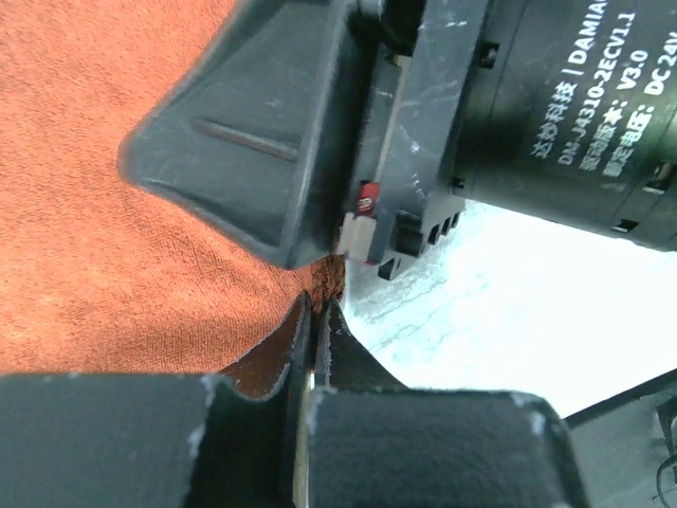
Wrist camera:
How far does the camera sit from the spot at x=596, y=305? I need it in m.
0.213 metres
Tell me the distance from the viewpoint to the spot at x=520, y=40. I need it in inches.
2.9 inches
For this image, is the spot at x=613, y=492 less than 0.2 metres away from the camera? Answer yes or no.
no
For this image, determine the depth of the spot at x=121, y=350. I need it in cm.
17.5 centimetres
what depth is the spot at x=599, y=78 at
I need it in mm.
70 millimetres
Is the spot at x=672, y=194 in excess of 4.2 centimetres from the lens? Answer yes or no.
yes
